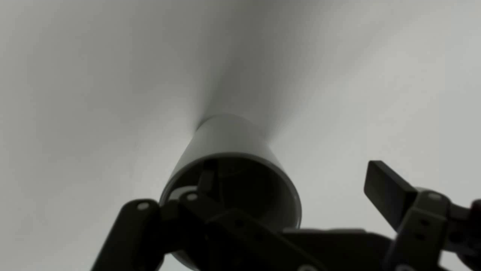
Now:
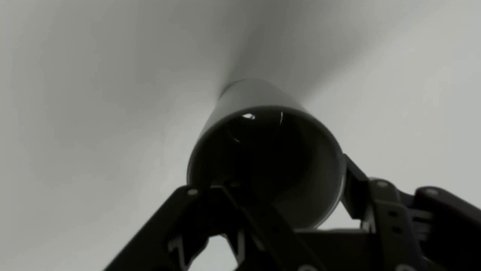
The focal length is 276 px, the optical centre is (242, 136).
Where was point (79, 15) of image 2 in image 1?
[51, 59]
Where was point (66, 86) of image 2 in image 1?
[37, 123]
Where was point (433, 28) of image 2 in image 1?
[375, 72]
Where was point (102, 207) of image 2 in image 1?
[71, 239]
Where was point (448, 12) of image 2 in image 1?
[388, 59]
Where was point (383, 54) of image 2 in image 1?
[334, 94]
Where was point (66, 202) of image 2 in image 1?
[34, 235]
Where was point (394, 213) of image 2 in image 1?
on the gripper
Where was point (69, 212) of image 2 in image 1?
[38, 245]
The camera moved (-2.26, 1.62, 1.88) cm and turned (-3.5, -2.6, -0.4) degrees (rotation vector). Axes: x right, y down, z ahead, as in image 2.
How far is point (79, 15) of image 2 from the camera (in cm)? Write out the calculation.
In image 1: (51, 59)
Lens distortion: small
Corrected for the turn = (51, 59) rotated by (3.5, 2.6, 0.4) degrees = (66, 42)
Shift in y = 42 - 15 = 27 px
Pixels from centre = 42 - 136 = -94 px
Depth = (focal length * move down - pixels from centre * move ahead) / shift = (276 * 1.62 - (-94) * 1.88) / 27 = (447.12 - (-176.72)) / 27 = 623.84 / 27 = 23.1 cm
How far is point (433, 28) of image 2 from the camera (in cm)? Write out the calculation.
In image 1: (375, 72)
Lens distortion: small
Corrected for the turn = (375, 72) rotated by (3.5, 2.6, 0.4) degrees = (394, 53)
Shift in x = 394 - 433 = -39 px
Pixels from centre = 394 - 242 = 152 px
Depth = (focal length * move right - pixels from centre * move ahead) / shift = (276 * (-2.26) - 152 * 1.88) / (-39) = (-623.76 - 285.76) / (-39) = -909.52 / (-39) = 23.3 cm
